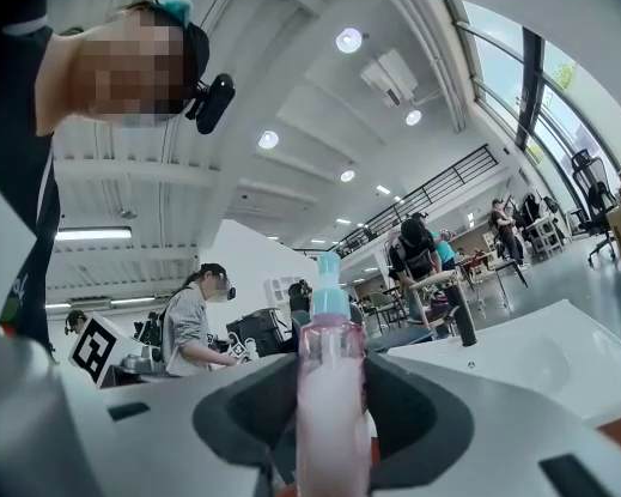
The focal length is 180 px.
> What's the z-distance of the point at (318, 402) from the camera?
0.075 meters.
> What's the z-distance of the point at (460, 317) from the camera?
0.362 meters.
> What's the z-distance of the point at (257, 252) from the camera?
4.166 meters.
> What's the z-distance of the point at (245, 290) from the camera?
3.390 meters.
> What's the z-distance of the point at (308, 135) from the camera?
5.125 meters.
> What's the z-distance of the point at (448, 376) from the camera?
0.051 meters.
